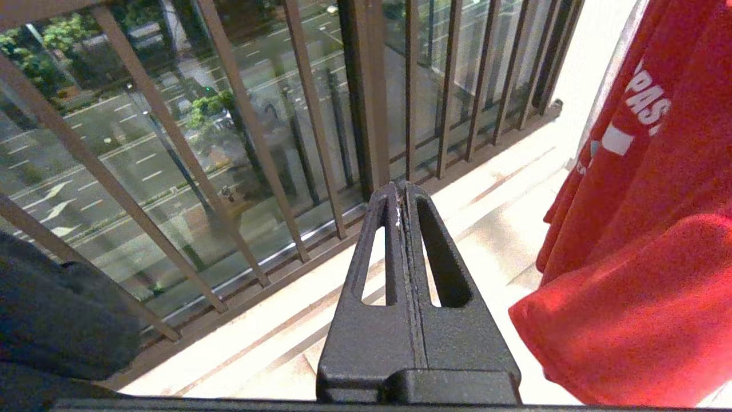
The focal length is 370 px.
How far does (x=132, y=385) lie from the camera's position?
0.915 m

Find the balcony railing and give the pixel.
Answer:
(366, 103)

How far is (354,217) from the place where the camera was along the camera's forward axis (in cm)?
111.5
